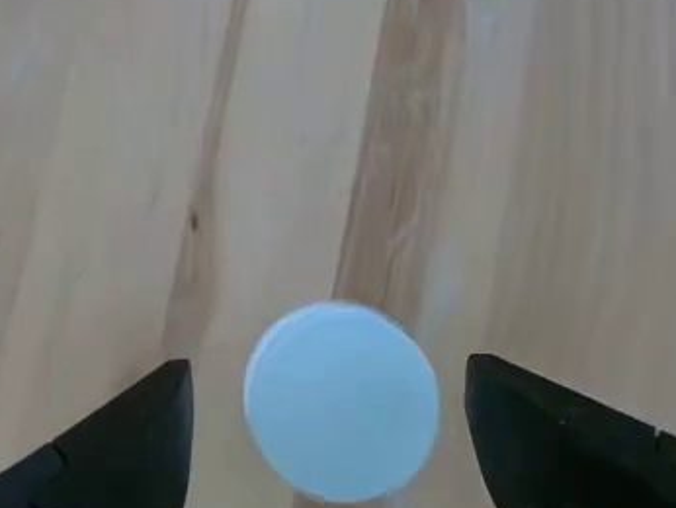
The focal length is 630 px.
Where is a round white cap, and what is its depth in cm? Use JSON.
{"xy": [342, 395], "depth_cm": 11.9}
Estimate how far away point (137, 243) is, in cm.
19.3
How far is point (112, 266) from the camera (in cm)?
19.3
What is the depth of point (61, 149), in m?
0.20
